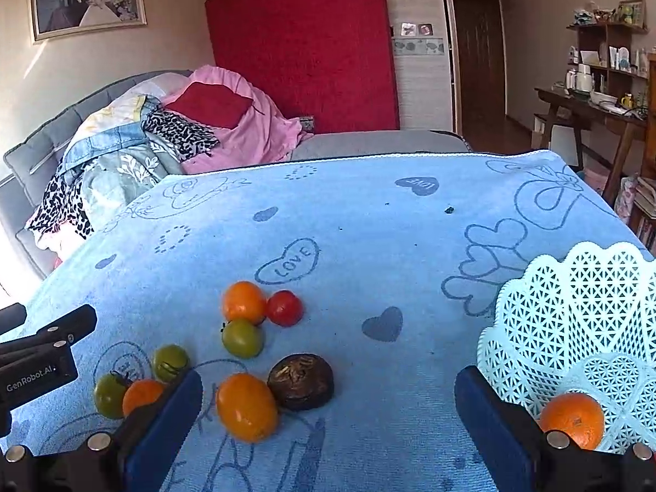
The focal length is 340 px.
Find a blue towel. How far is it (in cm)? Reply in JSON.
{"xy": [384, 227], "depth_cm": 36.7}
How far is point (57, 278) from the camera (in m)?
0.378
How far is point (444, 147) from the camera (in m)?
1.744
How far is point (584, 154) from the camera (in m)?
2.005
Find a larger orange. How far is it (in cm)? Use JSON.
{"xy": [247, 405], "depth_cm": 17.7}
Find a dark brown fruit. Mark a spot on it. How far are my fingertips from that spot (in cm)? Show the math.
Where the fingertips would meet: pixel (327, 372), depth ≈ 12.9 cm
Dark brown fruit: pixel (300, 380), depth ≈ 19.6 cm
Forward = object depth - fingertip depth = 19.6 - 12.9 = 6.7 cm
Right of the fingertips ≈ -1.6 cm
Down from the fingertips ≈ 2.5 cm
Straight-line distance = sqrt(forward^2 + right^2 + down^2) = sqrt(6.7^2 + (-1.6)^2 + 2.5^2) = 7.3 cm
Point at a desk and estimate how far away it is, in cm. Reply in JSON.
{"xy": [587, 112], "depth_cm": 125.3}
